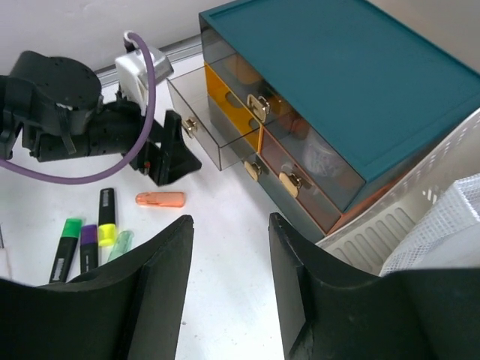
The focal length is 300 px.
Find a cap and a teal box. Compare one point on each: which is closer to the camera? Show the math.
Cap: at (160, 199), depth: about 51.1 cm
Teal box: at (337, 67), depth: about 36.2 cm
Compare the depths: 36.2 < 51.1
Answer: teal box
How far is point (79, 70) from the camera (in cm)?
28.2
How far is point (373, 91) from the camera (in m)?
0.34
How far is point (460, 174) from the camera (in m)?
0.40
